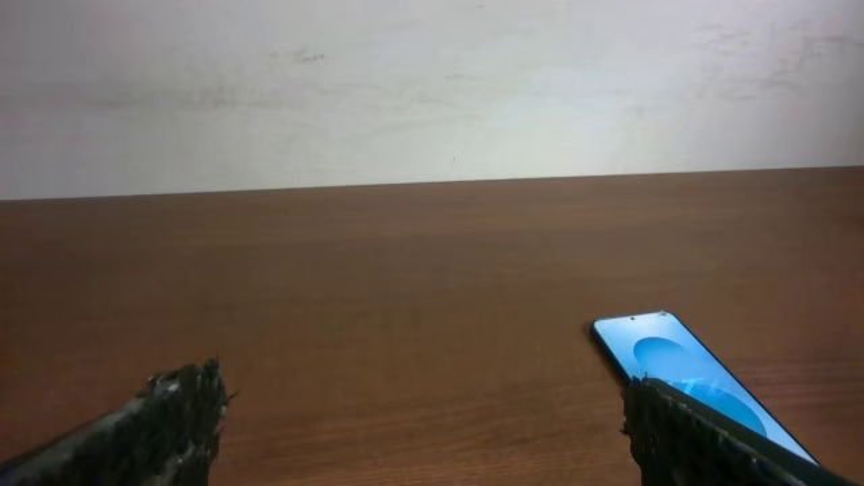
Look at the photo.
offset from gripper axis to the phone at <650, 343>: right by 17.1 centimeters and down by 14.8 centimeters
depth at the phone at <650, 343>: 34.1 centimeters
